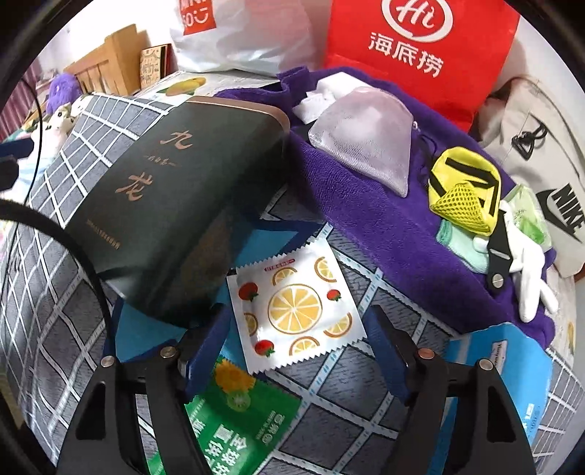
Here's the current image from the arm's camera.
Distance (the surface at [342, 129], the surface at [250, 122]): 8 cm
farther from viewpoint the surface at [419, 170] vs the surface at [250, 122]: the surface at [419, 170]
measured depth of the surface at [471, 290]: 10 cm
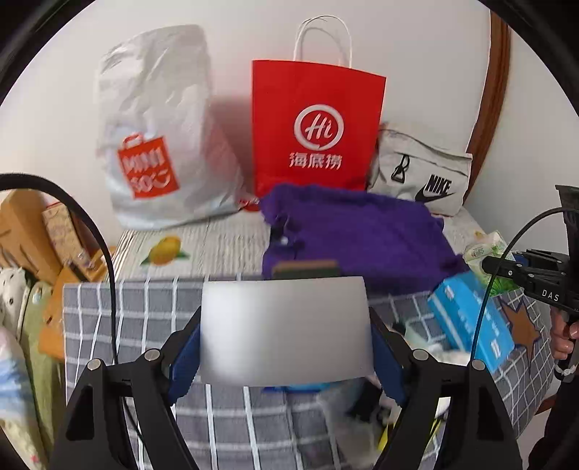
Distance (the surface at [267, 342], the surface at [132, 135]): 30 cm
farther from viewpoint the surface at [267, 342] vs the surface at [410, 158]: the surface at [410, 158]
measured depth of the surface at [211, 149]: 28 cm
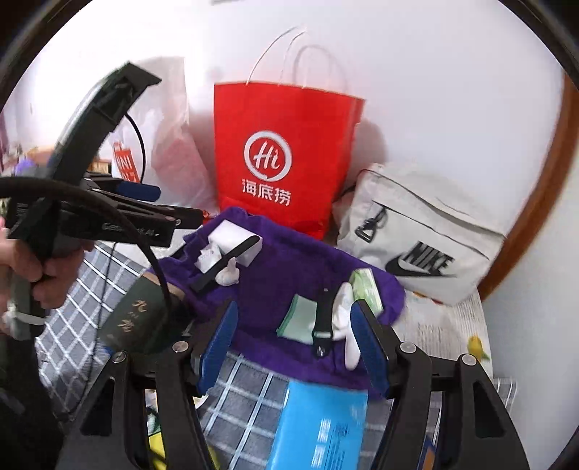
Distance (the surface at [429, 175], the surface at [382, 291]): 22 cm
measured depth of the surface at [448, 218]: 31 cm
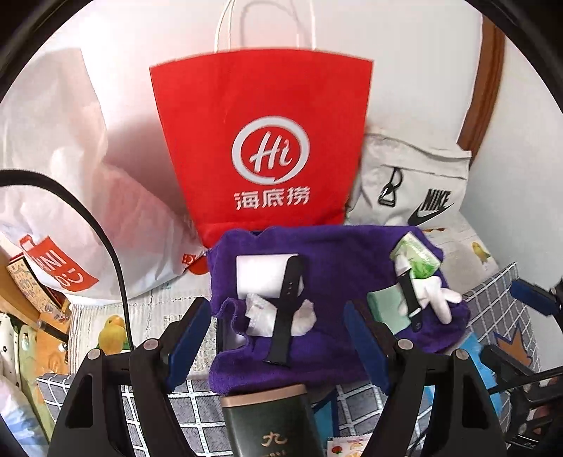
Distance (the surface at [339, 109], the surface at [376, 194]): 16 cm
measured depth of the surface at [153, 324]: 24 cm
